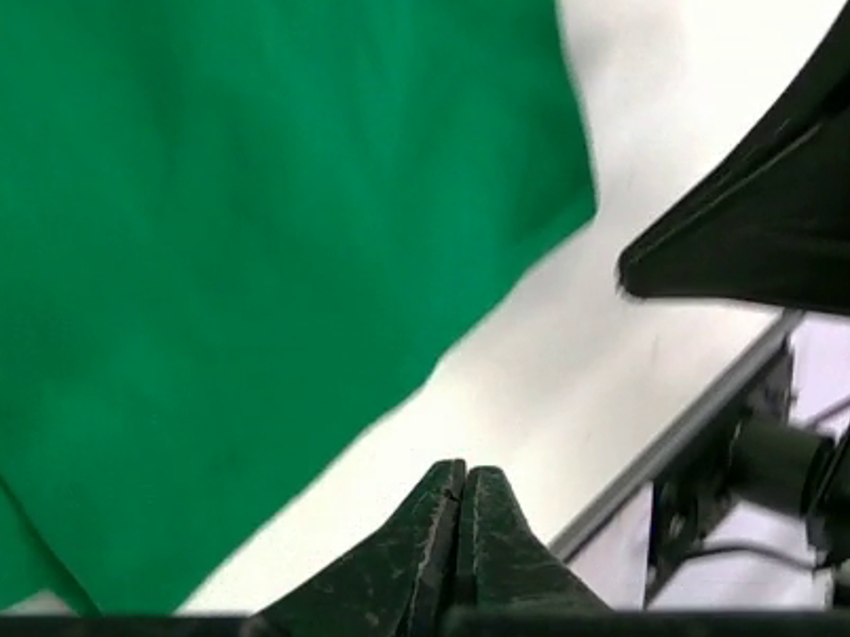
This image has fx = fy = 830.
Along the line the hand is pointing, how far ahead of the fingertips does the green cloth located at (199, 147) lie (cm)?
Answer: Around 7.2 centimeters.
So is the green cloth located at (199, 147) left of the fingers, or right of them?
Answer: Left.
